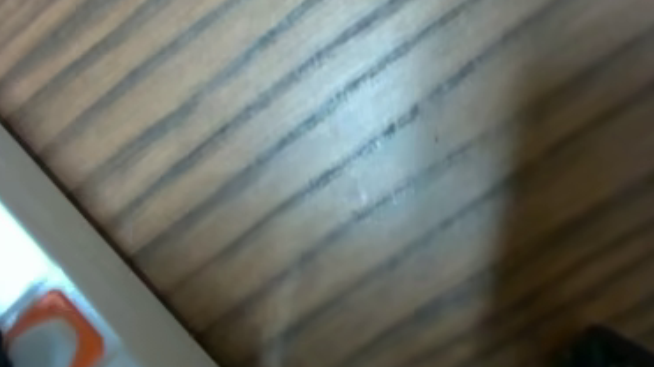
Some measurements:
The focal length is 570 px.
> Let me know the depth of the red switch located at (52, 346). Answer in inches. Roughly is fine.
Maybe 4 in.
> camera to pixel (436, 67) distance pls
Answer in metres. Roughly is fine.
Its depth is about 0.10 m.
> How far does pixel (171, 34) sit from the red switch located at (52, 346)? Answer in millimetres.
~63 mm
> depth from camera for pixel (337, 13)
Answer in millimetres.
Depth: 105 mm.
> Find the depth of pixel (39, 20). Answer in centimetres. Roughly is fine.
The camera is 12 cm from pixel (39, 20).
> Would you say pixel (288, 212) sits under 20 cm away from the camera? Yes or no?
Yes.
